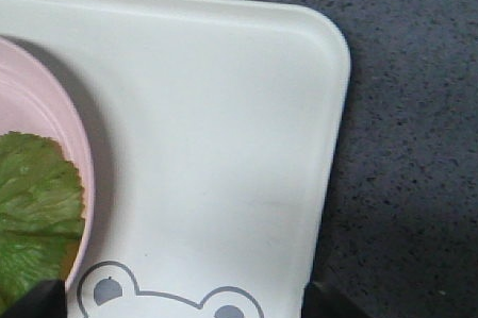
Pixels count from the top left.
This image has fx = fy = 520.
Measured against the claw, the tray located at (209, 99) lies right.
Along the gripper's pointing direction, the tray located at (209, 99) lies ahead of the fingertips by 18.7 cm.
